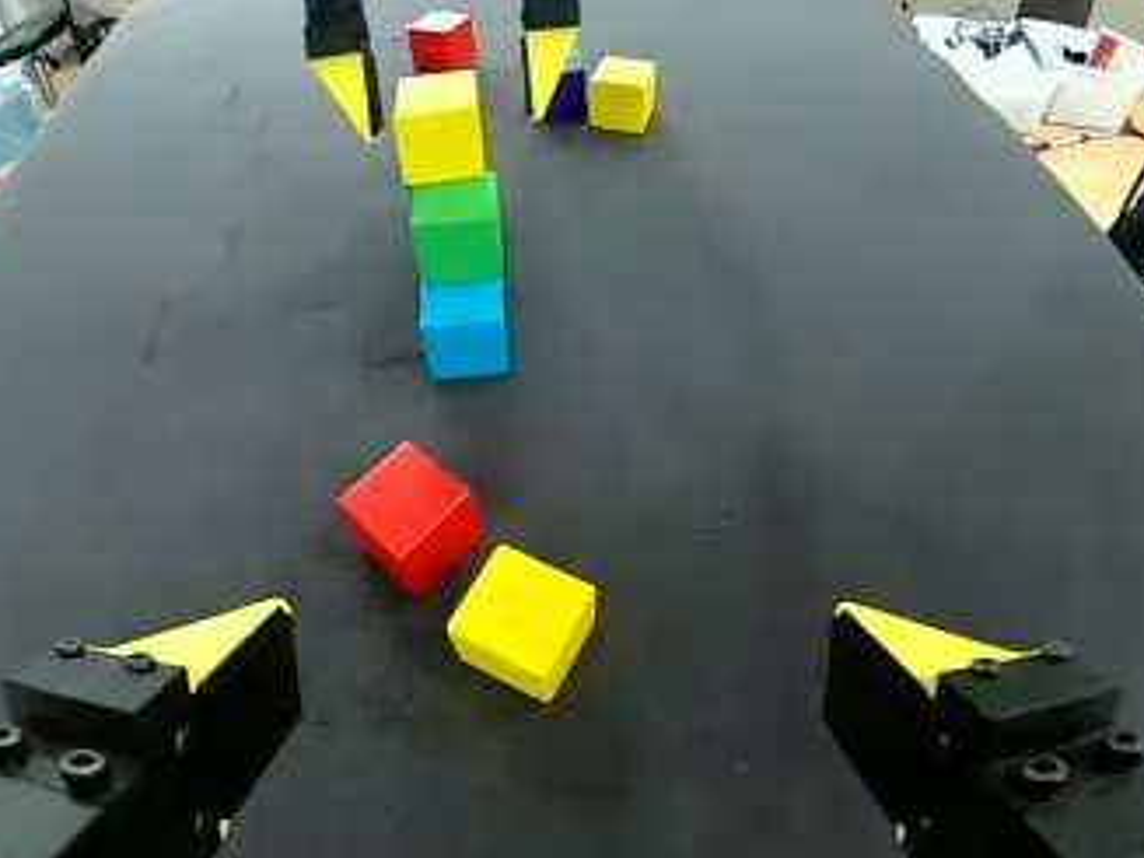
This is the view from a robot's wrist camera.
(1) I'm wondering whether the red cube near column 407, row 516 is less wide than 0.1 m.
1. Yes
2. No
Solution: 1. Yes
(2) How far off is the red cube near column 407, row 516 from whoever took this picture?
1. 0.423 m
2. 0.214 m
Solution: 2. 0.214 m
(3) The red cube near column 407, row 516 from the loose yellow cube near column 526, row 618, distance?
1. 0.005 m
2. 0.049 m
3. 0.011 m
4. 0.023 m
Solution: 2. 0.049 m
